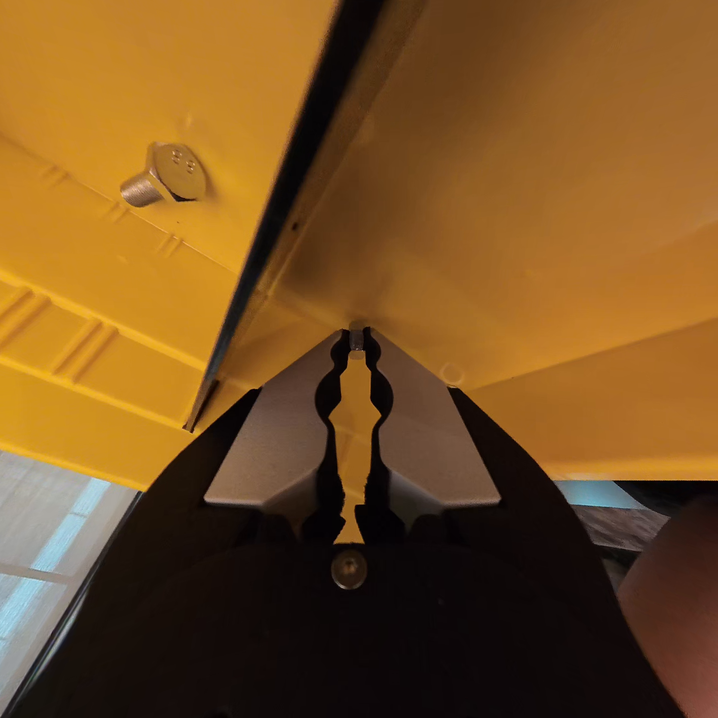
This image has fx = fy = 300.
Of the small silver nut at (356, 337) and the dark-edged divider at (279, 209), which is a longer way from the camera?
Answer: the small silver nut
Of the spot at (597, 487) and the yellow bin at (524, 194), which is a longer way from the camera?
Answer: the spot at (597, 487)
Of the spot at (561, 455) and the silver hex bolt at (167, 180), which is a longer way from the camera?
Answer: the spot at (561, 455)
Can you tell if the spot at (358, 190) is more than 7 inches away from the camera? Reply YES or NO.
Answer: NO
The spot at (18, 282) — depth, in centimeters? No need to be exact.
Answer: ~11 centimeters
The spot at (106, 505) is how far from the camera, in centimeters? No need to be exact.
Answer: ~192 centimeters
